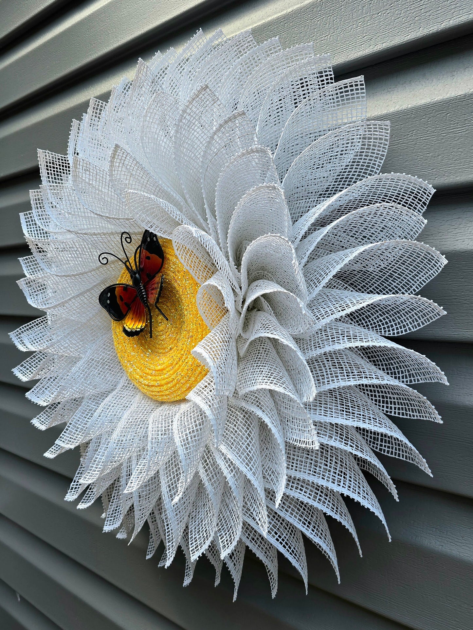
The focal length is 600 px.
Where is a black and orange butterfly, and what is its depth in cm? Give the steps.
Location: (138, 288)
Edges: (126, 334), (146, 230)
Size in pixels = √((146 - 126)² + (334 - 230)²) = 106 px
Physical size ≈ 11.1 cm
Depth = focal length · physical size / size in pixels = 600 · 11.1 / 106 = 62.8 cm
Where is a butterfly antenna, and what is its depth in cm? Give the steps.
Location: (127, 241)
Edges: (124, 232), (130, 268)
Size in pixels = √((130 - 124)² + (268 - 232)²) = 36 px
Physical size ≈ 4.1 cm
Depth = focal length · physical size / size in pixels = 600 · 4.1 / 36 = 68.3 cm
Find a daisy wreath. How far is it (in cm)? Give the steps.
Location: (231, 303)
Edges: (231, 38), (234, 594)
Size in pixels = √((234 - 231)² + (594 - 38)²) = 556 px
Physical size ≈ 54.6 cm
Depth = focal length · physical size / size in pixels = 600 · 54.6 / 556 = 58.9 cm
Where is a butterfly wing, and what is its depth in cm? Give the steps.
Location: (150, 256)
Edges: (144, 284), (151, 232)
Size in pixels = √((151 - 144)² + (284 - 232)²) = 52 px
Physical size ≈ 5.4 cm
Depth = focal length · physical size / size in pixels = 600 · 5.4 / 52 = 62.3 cm
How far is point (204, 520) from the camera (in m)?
0.620
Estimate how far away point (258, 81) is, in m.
0.605
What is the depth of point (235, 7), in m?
0.733
